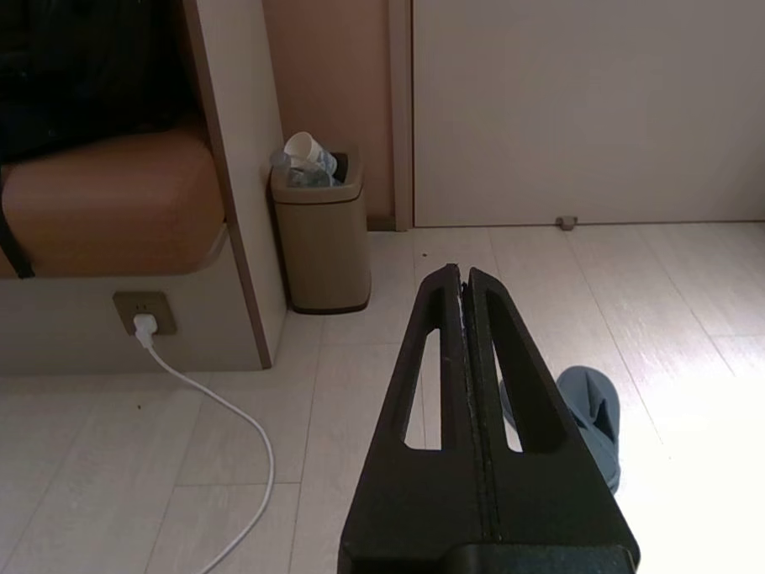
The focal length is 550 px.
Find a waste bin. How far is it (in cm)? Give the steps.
Position in the image: (320, 211)
Edges: (281, 240), (365, 227)
Apparent size = √((365 - 281)² + (240 - 227)²) = 85 px
Physical size ≈ 16.5 cm
Distance = focal length · physical size / apparent size = 550 · 16.5 / 85 = 106.8 cm
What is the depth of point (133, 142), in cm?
76.2
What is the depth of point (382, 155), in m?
1.280
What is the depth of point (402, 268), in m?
1.285
